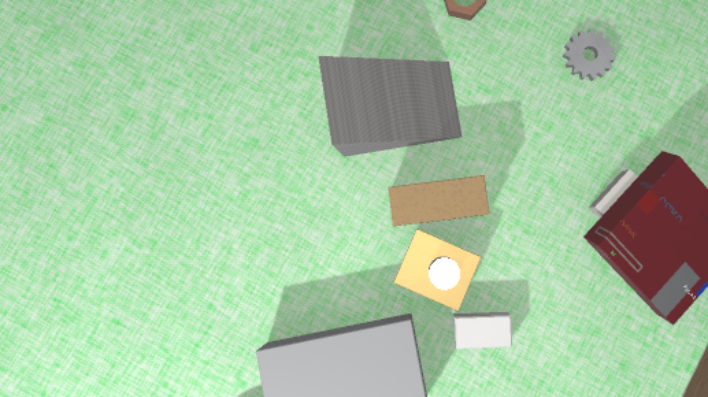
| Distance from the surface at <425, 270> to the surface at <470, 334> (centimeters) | 7.1 |
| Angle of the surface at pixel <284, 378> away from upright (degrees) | 90 |
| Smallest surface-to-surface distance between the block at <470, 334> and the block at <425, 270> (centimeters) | 0.6 |
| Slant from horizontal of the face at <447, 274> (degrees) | 0 |
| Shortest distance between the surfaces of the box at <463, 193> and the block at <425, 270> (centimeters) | 0.5 |
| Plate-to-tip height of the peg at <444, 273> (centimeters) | 4.2 |
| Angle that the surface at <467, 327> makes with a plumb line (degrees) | 90 |
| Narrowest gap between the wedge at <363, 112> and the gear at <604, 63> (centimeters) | 11.1 |
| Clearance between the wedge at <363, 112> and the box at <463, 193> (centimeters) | 3.9 |
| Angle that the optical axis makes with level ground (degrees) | 85 |
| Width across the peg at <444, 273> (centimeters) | 2.6 |
